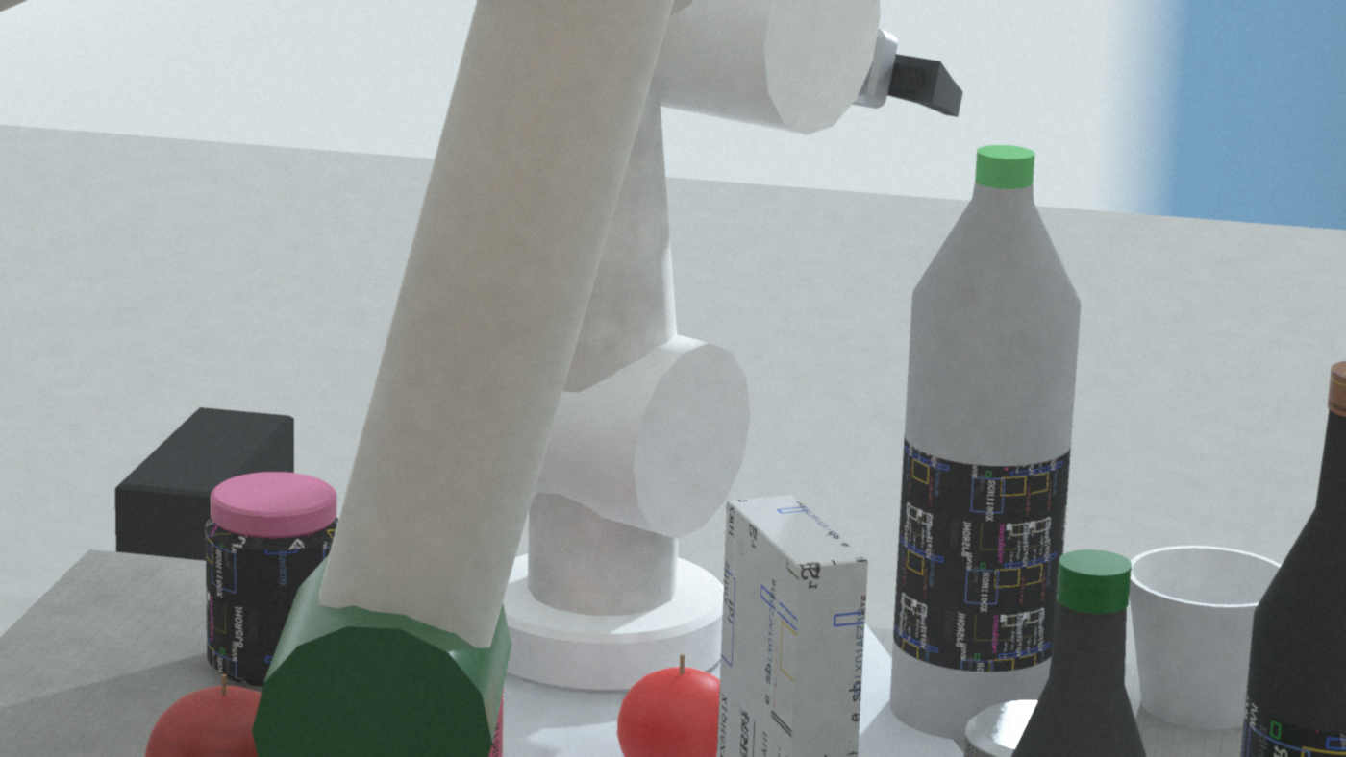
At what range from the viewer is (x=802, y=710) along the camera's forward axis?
5.148 ft

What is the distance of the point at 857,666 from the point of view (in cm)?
157.2

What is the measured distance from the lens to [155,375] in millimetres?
5100

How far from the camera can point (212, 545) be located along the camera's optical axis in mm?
1830

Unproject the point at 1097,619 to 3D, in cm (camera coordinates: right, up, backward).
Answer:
(17.5, -10.0, -140.6)

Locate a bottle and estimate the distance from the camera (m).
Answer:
(984,458), 1.755 m

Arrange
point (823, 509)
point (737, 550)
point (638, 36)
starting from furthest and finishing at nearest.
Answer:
1. point (823, 509)
2. point (737, 550)
3. point (638, 36)

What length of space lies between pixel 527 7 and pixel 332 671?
0.973 ft

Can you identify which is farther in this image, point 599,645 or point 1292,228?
point 1292,228

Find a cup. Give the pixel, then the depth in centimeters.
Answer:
(1196, 631), 180.3 centimeters

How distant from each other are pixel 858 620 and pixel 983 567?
8.75 inches

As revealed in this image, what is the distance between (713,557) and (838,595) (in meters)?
2.889

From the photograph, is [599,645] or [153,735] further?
[599,645]

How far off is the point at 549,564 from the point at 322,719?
1.394 ft

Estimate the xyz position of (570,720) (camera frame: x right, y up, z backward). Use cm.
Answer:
(-5.5, -18.3, -181.3)

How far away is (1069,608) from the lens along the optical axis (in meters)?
1.408

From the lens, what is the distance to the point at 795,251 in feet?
19.263

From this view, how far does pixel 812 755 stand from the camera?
1578 millimetres

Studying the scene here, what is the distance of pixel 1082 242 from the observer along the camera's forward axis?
235.62 inches
